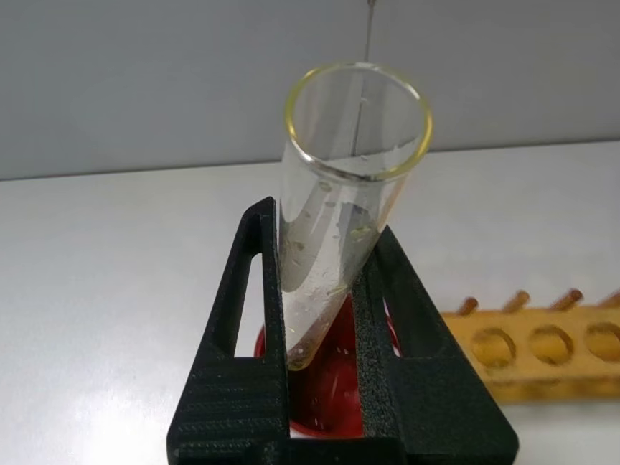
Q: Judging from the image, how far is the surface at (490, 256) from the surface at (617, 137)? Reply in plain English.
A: About 17.9cm.
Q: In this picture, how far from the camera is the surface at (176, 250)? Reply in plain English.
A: The surface at (176, 250) sits about 39.0cm away.
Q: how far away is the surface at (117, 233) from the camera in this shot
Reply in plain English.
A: Around 40.0cm.
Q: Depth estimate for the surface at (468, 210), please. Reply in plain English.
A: I'd say 40.2cm.
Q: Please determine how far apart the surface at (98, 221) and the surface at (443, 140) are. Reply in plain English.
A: roughly 32.0cm
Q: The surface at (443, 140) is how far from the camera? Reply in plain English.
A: Somewhere near 42.4cm.
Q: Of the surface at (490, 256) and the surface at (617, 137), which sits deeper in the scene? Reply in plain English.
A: The surface at (617, 137) lies farther out.
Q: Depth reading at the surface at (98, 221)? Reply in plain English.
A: I'd estimate 40.6cm.
